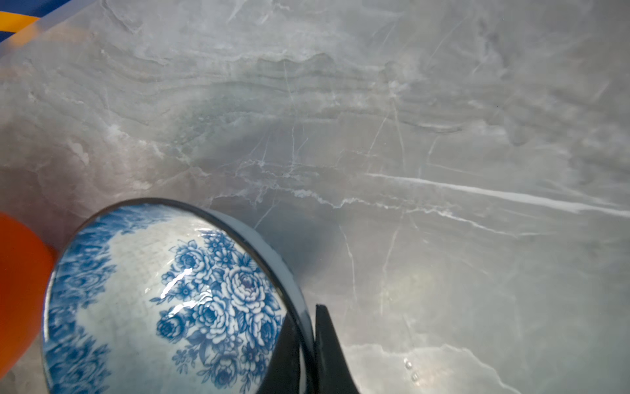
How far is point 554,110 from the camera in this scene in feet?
0.437

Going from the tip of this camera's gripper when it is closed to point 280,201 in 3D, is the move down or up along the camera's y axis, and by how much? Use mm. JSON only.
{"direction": "up", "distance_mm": 44}

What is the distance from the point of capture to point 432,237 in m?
0.136

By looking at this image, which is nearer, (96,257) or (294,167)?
(96,257)

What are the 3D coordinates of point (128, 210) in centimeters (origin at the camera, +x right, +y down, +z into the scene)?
(-7.3, 0.8, 9.0)

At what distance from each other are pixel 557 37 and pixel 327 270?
0.640 feet

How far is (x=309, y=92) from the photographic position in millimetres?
149

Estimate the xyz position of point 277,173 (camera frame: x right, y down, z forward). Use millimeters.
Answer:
(-20, -11, 149)

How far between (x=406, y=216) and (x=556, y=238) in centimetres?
8.5

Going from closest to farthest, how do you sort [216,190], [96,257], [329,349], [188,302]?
[329,349] < [96,257] < [188,302] < [216,190]

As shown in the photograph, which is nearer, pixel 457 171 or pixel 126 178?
pixel 457 171

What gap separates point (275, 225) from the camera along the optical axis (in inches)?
5.79

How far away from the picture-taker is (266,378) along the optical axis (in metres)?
0.060

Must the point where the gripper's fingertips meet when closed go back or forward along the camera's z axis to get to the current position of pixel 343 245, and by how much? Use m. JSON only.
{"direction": "forward", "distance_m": 0.047}

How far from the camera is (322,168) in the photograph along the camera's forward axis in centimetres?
14.6

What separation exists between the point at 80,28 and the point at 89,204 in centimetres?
12.9

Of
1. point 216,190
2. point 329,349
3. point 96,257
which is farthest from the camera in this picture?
point 216,190

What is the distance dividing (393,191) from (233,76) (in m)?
0.132

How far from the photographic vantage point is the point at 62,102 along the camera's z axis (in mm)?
170

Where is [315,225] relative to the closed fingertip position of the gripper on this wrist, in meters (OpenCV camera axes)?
(0.006, -0.029, 0.050)

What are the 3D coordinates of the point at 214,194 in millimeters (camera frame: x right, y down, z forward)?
(-64, 2, 153)

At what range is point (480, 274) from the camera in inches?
5.22

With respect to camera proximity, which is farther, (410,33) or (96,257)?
(410,33)

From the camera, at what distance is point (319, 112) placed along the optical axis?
0.486 ft

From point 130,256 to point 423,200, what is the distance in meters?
0.163

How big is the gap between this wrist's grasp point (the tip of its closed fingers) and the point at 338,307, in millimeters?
54

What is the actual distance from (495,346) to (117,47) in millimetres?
318
